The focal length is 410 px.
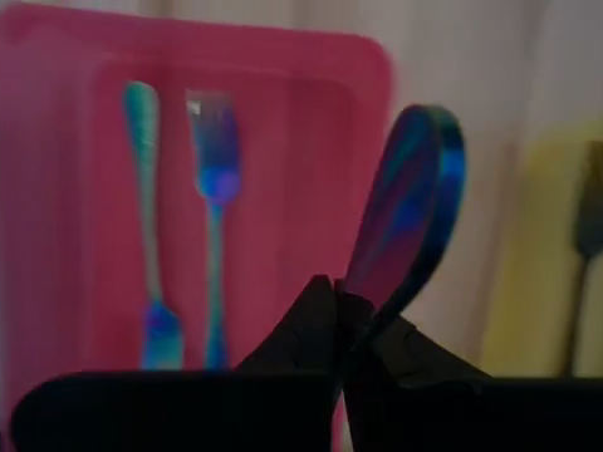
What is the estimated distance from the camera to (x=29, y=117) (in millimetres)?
212

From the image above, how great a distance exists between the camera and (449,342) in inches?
10.68

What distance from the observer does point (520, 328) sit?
26.4cm

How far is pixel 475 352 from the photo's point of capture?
0.892 ft

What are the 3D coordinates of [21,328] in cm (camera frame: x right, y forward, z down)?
(-15.4, 22.4, 5.7)

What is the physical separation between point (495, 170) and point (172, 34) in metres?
0.211

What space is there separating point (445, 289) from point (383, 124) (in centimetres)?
11.4

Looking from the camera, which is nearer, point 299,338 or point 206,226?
point 299,338

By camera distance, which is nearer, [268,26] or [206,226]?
[268,26]

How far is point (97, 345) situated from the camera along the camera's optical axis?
0.281 meters

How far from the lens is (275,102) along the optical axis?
247mm

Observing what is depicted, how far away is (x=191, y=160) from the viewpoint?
25.6 centimetres

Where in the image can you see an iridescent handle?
(411, 201)

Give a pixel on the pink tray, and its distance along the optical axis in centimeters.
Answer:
[63,150], 24.1 centimeters

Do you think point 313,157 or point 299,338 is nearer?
point 299,338

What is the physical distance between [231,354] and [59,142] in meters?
0.171

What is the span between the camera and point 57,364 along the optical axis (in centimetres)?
25.8

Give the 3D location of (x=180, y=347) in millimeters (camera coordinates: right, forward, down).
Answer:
(-83, 277, 83)

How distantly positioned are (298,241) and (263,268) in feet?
0.096
